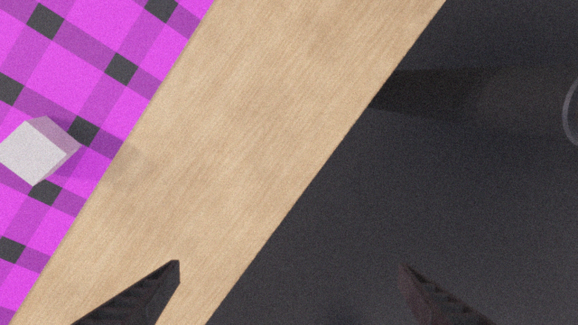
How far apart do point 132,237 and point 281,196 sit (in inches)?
5.43

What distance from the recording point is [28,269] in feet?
0.96

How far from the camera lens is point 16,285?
293mm

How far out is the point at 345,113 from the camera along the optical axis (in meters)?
0.33

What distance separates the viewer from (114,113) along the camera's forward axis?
279 mm

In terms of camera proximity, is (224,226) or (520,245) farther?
(520,245)

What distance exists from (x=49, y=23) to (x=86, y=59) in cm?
3.3

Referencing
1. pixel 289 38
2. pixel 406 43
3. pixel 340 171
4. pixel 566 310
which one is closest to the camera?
pixel 289 38

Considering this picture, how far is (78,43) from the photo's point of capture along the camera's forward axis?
0.26 metres

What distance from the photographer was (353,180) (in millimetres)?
1396

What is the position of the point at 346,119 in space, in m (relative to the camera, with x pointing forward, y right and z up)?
(0.328, 0.054, 0.041)

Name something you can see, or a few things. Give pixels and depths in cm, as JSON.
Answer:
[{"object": "cube", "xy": [37, 149], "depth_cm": 24.3}]

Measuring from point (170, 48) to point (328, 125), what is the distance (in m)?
0.15

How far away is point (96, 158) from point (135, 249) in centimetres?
8.8

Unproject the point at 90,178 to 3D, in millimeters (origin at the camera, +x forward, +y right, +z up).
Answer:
(286, -164, -13)

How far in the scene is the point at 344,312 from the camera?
1.54 meters

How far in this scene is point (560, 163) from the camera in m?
1.62

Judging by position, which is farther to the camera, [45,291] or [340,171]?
[340,171]
